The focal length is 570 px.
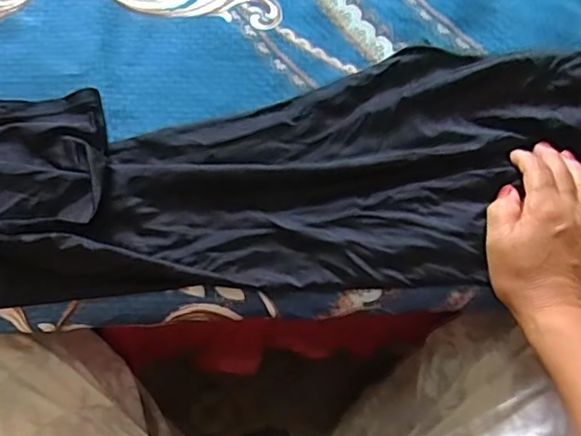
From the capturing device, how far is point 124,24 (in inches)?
19.04

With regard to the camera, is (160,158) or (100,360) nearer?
(160,158)

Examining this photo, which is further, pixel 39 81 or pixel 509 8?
pixel 509 8

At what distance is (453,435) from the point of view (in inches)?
18.48

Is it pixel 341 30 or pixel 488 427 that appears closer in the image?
pixel 488 427

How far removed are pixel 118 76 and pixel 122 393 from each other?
0.29 metres

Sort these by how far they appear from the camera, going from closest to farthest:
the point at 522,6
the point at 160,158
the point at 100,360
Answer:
the point at 160,158
the point at 100,360
the point at 522,6

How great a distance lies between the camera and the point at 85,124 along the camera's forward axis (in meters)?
0.44

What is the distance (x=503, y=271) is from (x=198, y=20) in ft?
1.07

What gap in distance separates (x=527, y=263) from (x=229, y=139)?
9.63 inches

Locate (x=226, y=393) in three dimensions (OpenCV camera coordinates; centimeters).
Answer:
(-9.9, 26.3, 82.1)

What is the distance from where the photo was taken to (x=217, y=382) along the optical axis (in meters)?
0.82

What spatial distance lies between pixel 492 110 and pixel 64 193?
1.174 feet

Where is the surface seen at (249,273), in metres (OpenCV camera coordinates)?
(-0.032, 0.041, 0.412)

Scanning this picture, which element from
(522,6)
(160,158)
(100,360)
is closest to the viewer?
(160,158)

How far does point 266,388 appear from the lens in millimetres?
833

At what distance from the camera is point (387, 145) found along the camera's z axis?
1.594 feet

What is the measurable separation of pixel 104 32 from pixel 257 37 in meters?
0.13

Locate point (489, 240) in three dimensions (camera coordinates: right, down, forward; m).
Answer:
(0.151, 0.019, 0.456)

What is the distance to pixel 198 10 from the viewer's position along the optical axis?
1.663 feet

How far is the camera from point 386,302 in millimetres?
441

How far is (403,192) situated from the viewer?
46.4 centimetres

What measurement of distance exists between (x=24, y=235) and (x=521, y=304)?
14.11 inches
